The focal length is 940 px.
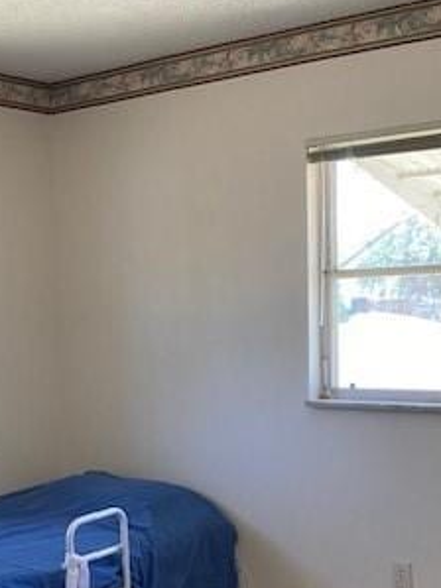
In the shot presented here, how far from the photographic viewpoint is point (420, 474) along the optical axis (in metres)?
3.35

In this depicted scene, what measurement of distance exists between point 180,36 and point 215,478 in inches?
68.7

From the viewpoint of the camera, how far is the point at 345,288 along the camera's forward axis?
11.9 ft

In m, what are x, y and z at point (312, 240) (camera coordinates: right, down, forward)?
(0.34, -0.19, 3.62)

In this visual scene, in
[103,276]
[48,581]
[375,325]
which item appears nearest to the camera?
[48,581]

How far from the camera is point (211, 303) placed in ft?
12.7

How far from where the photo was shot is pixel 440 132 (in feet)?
11.0

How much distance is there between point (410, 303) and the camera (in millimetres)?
3474

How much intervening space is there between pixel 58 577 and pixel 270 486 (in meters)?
1.03

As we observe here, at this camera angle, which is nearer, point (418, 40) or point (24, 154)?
point (418, 40)

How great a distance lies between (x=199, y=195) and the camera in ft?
12.8

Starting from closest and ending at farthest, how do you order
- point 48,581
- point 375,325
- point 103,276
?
point 48,581 → point 375,325 → point 103,276

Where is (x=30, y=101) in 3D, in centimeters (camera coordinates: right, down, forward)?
(-85, -85, 429)

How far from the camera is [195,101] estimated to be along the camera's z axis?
12.8 feet

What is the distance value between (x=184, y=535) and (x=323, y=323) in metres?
0.98

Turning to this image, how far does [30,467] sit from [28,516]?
2.05 feet

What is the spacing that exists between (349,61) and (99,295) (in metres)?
1.48

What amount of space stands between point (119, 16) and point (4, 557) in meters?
1.90

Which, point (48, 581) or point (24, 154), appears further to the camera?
point (24, 154)

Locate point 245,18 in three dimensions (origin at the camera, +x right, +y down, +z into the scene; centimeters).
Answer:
(8, -97, 350)

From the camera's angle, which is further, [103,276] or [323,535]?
[103,276]

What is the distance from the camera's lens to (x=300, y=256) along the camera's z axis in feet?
11.9

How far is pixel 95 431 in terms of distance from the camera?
426 centimetres
